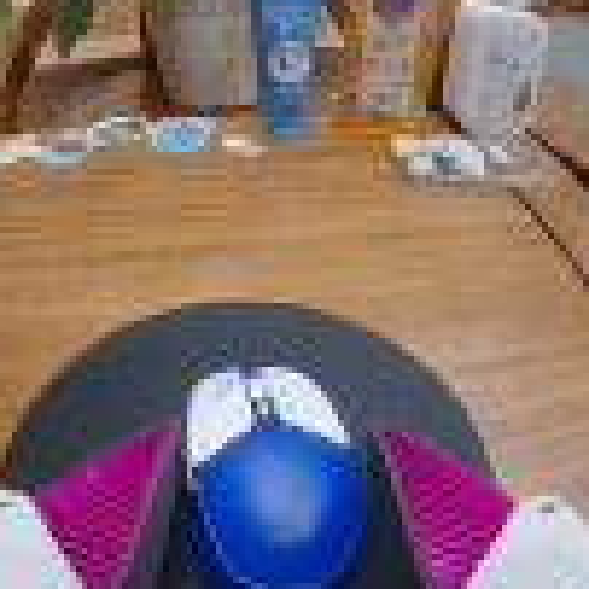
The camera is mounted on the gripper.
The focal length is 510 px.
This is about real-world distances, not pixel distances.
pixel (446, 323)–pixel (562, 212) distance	172mm
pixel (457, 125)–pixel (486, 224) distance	165mm
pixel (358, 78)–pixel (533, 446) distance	326mm
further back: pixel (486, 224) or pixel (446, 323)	pixel (486, 224)
